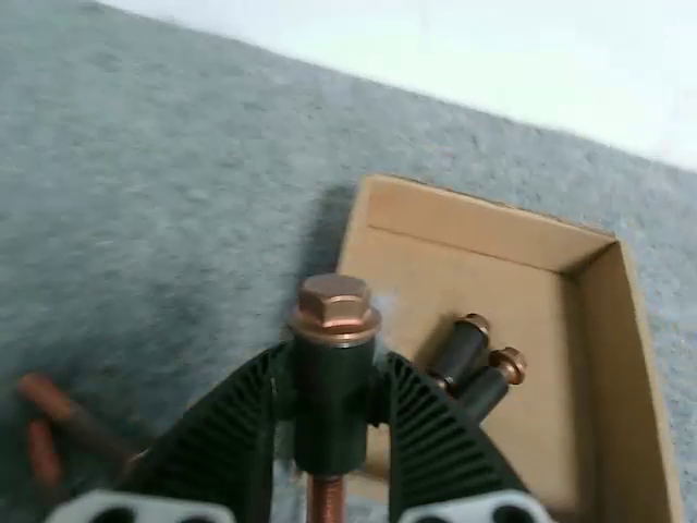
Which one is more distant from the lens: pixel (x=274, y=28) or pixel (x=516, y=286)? pixel (x=274, y=28)
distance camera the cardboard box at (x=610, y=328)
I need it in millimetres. 265 millimetres
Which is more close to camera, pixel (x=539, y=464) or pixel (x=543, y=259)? pixel (x=539, y=464)
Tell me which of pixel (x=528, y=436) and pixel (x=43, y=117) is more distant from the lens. pixel (x=43, y=117)
